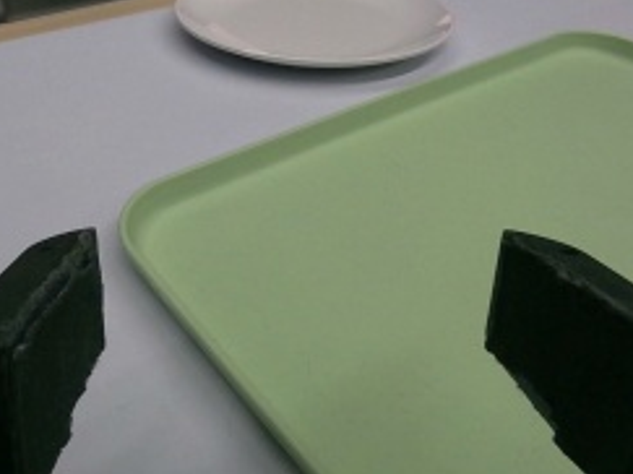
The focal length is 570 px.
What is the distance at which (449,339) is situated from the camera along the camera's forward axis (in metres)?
0.212

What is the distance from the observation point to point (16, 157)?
279 mm

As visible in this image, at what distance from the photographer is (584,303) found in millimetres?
84

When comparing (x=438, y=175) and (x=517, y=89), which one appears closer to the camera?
(x=438, y=175)

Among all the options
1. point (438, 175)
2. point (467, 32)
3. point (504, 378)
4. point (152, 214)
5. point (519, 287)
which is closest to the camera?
point (519, 287)

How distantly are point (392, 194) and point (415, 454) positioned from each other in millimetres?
131

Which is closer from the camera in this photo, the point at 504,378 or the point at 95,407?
the point at 95,407

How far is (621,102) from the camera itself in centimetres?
36.9

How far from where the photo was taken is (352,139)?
0.307m

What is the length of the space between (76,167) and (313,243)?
0.430 ft

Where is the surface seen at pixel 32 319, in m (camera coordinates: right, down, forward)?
(-0.036, 0.011, 0.069)

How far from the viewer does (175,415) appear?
0.180m

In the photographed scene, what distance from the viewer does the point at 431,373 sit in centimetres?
20.0

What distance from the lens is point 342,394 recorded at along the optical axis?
18.9cm

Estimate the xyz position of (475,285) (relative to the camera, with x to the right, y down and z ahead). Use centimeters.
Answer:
(6.2, 1.9, 23.5)

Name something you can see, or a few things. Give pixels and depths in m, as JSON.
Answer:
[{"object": "plate", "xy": [313, 14], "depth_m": 0.447}]

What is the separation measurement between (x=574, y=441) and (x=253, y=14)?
416mm

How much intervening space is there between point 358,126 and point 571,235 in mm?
118
